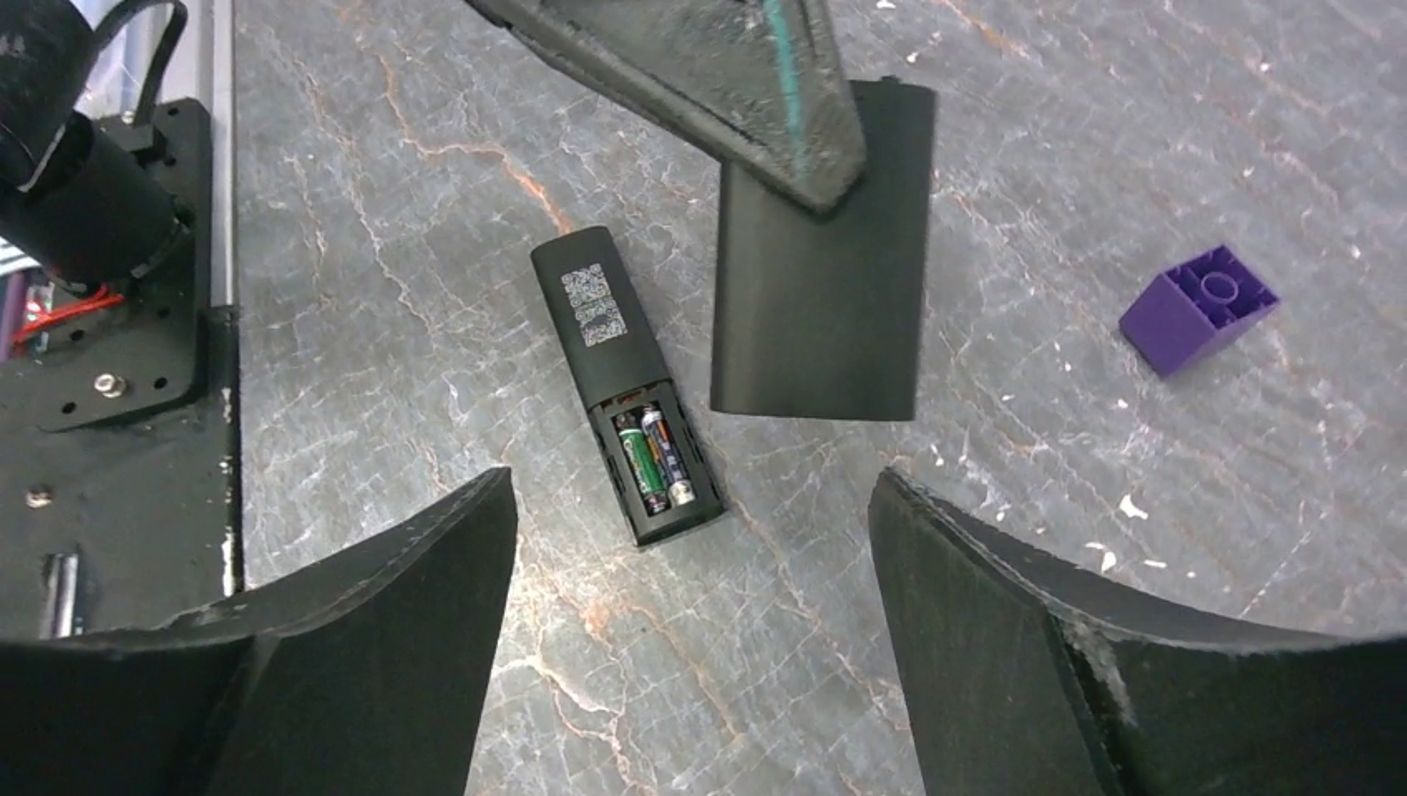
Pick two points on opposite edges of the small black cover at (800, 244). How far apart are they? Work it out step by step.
Real size ≈ 3.8 cm
Endpoints: (718, 239), (925, 253)
Size in pixels = √((925 − 718)² + (253 − 239)²) = 207 px
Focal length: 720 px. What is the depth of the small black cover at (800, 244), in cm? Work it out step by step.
Distance from the camera = focal length × real size / size in pixels = 720 × 3.8 / 207 = 13.2 cm
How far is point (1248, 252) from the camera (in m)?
0.332
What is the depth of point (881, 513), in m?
0.138
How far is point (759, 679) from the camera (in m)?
0.263
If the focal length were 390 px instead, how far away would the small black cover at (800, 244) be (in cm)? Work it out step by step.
Distance from the camera = focal length × real size / size in pixels = 390 × 3.8 / 207 = 7.2 cm
